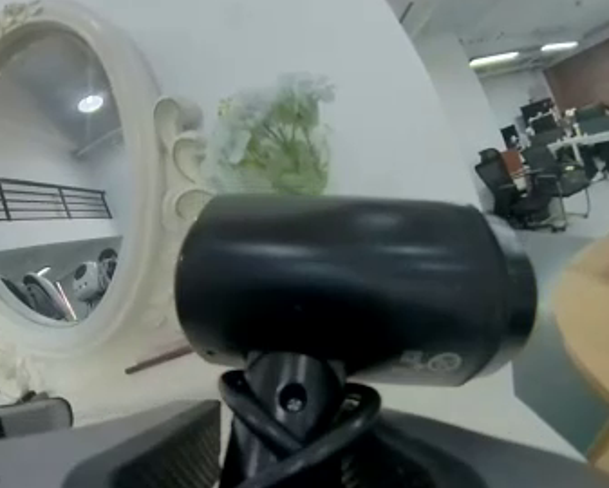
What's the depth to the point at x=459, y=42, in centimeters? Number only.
323.5
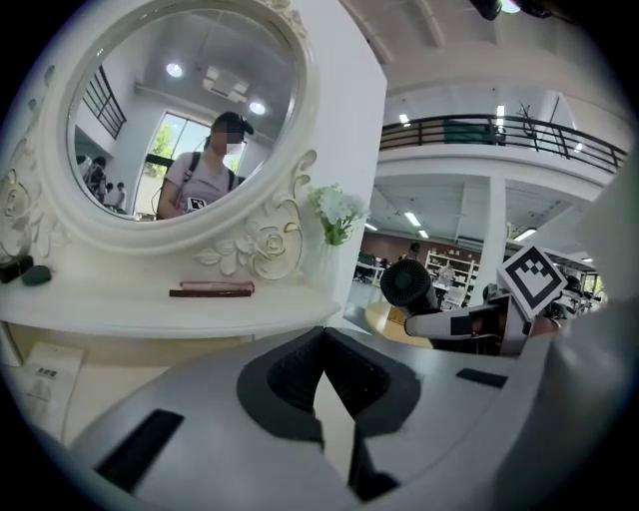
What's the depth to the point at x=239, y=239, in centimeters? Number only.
25.4
